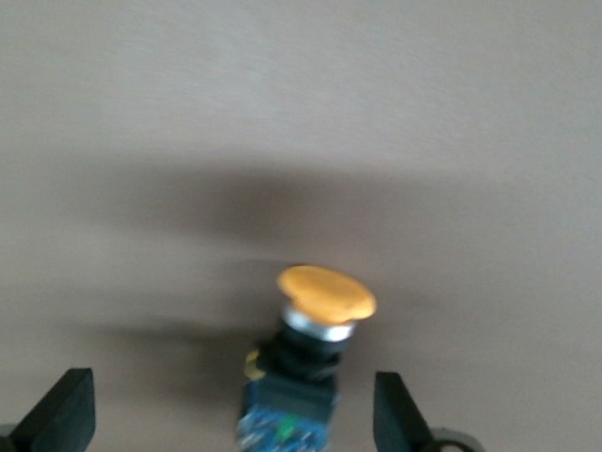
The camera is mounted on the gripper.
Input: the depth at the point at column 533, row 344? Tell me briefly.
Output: The point at column 533, row 344 is at a depth of 23.0 centimetres.
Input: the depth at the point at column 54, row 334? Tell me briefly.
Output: The point at column 54, row 334 is at a depth of 21.6 centimetres.
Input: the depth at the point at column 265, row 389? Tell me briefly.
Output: The point at column 265, row 389 is at a depth of 19.8 centimetres.
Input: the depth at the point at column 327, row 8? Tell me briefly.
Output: The point at column 327, row 8 is at a depth of 19.7 centimetres.
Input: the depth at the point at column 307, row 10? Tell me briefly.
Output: The point at column 307, row 10 is at a depth of 19.7 centimetres.
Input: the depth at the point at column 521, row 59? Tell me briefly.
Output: The point at column 521, row 59 is at a depth of 20.6 centimetres.
